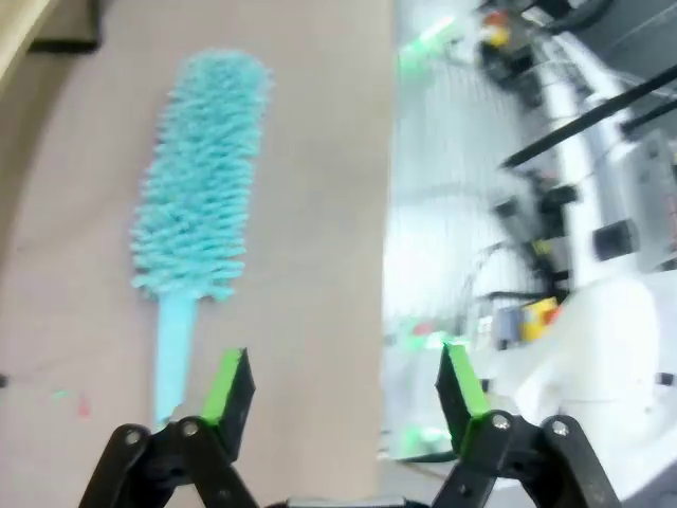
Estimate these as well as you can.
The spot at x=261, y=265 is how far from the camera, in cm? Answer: 40.9
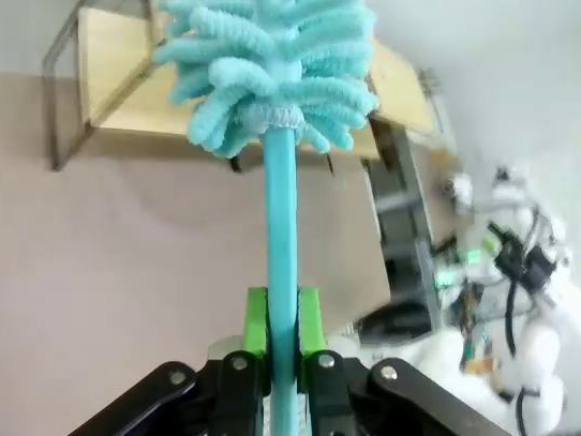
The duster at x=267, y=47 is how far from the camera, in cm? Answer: 11.9
